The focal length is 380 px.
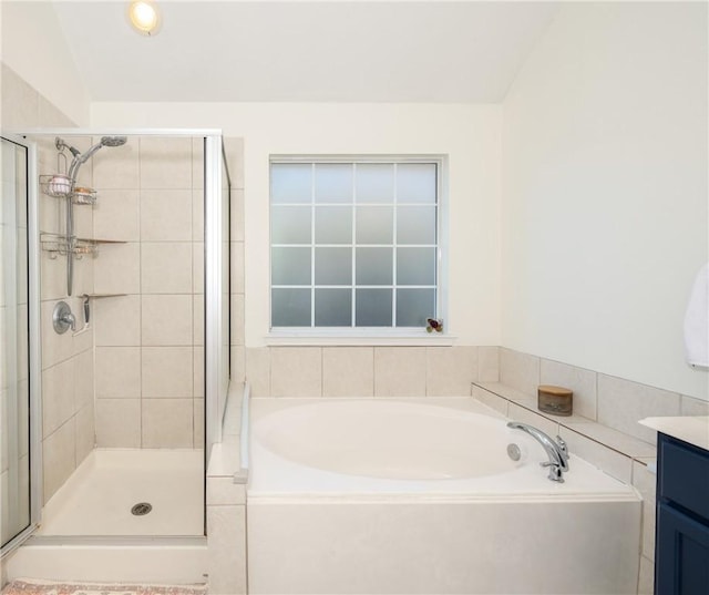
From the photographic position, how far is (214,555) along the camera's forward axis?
1211 mm

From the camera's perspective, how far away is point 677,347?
131 centimetres

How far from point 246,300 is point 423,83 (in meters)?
1.64

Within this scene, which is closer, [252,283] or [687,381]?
[687,381]

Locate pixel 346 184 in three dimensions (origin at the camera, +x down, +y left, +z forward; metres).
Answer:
(-0.72, 0.05, 2.46)

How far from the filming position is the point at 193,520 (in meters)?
1.66

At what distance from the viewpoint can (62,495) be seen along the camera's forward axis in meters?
1.74

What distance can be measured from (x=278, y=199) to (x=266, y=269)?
0.47 meters

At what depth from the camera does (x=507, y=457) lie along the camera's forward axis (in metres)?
1.86

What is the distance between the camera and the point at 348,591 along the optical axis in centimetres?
121

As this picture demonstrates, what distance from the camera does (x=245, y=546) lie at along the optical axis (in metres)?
1.21

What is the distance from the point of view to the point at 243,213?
7.49 feet

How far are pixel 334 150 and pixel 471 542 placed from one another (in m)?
2.06

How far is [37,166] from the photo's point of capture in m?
1.61

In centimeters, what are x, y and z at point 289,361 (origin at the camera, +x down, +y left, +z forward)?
(39, 39, 233)

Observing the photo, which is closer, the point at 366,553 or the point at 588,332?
the point at 366,553

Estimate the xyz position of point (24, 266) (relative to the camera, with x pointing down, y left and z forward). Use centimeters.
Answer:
(-13, 136, 158)

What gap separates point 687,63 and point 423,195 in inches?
54.8

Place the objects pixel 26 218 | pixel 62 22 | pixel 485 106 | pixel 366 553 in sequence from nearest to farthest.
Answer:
pixel 366 553, pixel 26 218, pixel 62 22, pixel 485 106

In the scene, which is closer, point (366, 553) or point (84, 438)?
point (366, 553)

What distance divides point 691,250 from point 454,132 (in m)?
1.47

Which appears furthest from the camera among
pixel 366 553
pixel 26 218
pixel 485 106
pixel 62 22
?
pixel 485 106

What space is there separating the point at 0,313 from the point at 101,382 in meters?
0.73
